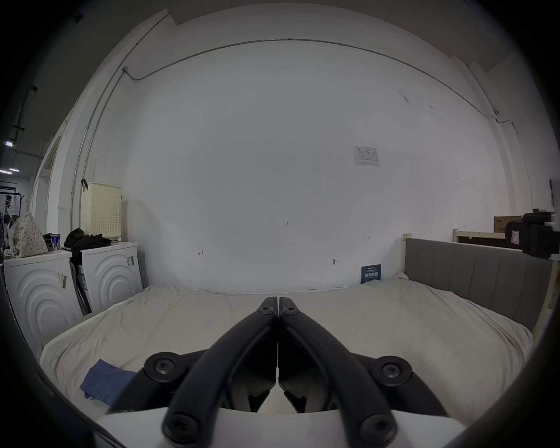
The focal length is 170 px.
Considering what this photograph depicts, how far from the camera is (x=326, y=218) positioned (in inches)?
44.77

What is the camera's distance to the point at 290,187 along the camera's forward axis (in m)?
1.138

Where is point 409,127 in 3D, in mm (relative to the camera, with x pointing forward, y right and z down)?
(1122, 1269, -966)

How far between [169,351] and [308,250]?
3.253 feet

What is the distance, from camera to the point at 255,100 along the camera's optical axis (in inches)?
44.47

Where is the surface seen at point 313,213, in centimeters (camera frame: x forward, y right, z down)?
(113.8, 22.9, -7.8)

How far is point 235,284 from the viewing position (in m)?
1.137

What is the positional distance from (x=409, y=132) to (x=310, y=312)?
1774 mm

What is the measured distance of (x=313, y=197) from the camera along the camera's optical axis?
1.138 meters

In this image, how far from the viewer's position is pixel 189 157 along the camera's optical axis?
1.141 meters

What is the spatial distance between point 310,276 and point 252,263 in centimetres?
41.9

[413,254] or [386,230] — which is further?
[386,230]

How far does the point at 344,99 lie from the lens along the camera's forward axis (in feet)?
3.706

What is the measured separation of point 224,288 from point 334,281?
816 mm

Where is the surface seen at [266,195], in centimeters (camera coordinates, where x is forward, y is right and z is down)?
(113.8, -9.7, -20.6)

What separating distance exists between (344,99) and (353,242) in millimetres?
1250

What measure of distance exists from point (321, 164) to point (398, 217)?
2.483ft

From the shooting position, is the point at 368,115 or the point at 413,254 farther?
the point at 368,115

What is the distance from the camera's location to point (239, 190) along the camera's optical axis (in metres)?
1.139

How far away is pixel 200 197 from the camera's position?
3.753 ft

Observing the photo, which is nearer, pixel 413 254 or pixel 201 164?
pixel 413 254
